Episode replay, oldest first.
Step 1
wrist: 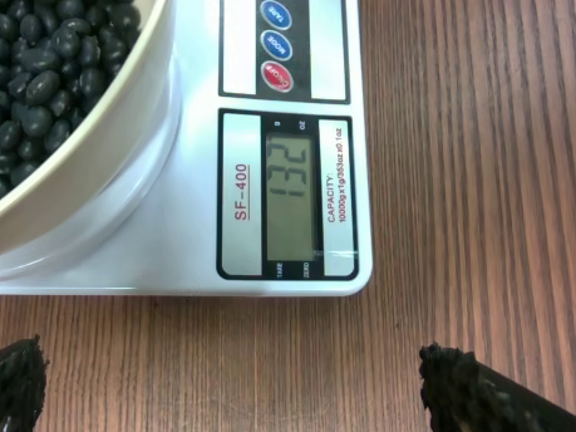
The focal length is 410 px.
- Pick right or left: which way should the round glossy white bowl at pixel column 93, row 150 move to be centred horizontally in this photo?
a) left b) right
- b
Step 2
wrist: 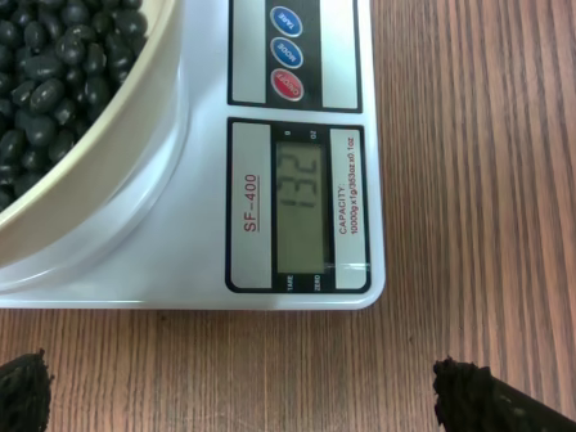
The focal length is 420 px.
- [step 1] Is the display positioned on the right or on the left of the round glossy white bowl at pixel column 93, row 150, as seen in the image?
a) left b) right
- b
